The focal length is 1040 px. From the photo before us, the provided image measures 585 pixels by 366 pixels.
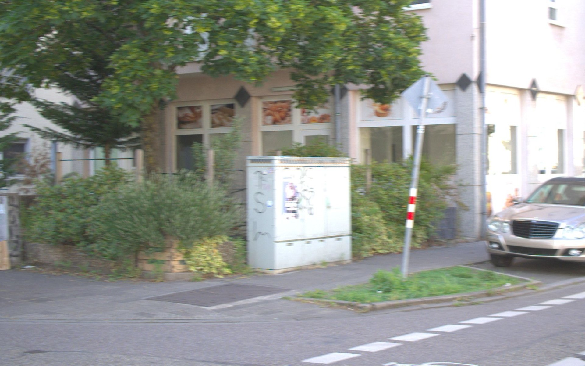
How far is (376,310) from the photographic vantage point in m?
11.7

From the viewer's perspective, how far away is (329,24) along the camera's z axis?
15049mm

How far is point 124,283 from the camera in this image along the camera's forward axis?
46.3 feet

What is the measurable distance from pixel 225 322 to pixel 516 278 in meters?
5.23

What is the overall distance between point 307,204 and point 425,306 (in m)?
3.56

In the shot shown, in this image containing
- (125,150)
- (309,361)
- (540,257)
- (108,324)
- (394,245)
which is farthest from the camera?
(125,150)

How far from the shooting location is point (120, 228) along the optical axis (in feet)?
46.8

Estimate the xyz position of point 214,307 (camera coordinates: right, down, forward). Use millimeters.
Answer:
(-854, 1438, 11797)

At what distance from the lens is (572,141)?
25.3 metres

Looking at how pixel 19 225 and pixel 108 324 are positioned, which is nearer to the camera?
pixel 108 324

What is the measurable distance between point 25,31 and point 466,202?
367 inches

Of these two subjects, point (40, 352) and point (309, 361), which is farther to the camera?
point (40, 352)

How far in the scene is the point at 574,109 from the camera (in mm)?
25259

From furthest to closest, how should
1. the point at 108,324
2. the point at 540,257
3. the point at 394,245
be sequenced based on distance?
1. the point at 394,245
2. the point at 540,257
3. the point at 108,324

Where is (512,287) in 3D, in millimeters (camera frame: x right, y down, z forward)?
(2910, 1407, 13653)

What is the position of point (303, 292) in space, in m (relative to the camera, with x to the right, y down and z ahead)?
(0.17, 1.40, 12.97)

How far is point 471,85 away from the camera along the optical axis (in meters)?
21.1

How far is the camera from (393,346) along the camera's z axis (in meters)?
9.03

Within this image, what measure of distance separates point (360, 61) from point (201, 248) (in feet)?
13.4

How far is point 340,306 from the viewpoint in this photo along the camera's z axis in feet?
39.3

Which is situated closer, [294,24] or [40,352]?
[40,352]

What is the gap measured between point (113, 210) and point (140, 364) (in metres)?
6.48

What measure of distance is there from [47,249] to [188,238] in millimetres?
3141
